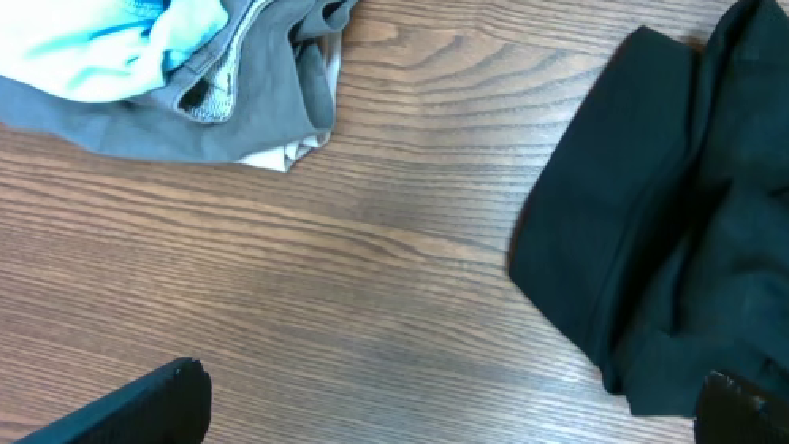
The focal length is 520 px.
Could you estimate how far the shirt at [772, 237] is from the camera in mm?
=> The picture puts the shirt at [772, 237] at a depth of 242 millimeters.
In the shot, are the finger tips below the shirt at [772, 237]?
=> Yes.
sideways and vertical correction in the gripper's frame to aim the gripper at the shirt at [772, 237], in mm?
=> Aligning the claw with the shirt at [772, 237] in the gripper's own frame takes 150 millimeters right and 48 millimeters down.
